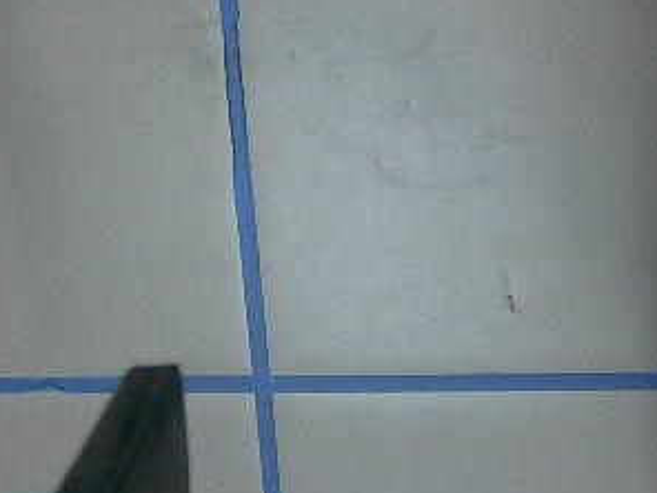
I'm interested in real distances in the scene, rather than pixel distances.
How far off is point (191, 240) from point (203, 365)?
68mm

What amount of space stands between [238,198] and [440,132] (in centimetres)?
11.1

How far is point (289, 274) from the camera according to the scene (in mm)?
541

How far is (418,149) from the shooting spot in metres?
0.512

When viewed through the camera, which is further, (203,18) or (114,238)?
(114,238)

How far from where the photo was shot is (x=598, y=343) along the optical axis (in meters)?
0.520

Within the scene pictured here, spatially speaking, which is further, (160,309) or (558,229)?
(160,309)

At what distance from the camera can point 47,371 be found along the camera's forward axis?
1.903ft

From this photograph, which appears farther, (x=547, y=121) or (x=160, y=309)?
(x=160, y=309)

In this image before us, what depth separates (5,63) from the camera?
0.541 meters

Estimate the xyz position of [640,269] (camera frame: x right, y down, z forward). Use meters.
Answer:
(0.156, 0.012, 0.507)

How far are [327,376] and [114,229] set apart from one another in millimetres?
136

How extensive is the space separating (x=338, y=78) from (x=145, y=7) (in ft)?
0.344

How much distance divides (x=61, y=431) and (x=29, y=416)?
0.75 inches

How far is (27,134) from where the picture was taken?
1.801 ft

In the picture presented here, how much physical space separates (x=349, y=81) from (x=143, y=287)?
15.7cm

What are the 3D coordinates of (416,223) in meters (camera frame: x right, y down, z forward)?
(0.045, -0.012, 0.522)

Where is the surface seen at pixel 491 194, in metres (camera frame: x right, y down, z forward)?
(0.082, -0.026, 0.511)

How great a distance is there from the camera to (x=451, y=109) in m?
0.504

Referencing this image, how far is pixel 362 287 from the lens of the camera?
0.536 m

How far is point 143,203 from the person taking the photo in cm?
54.7
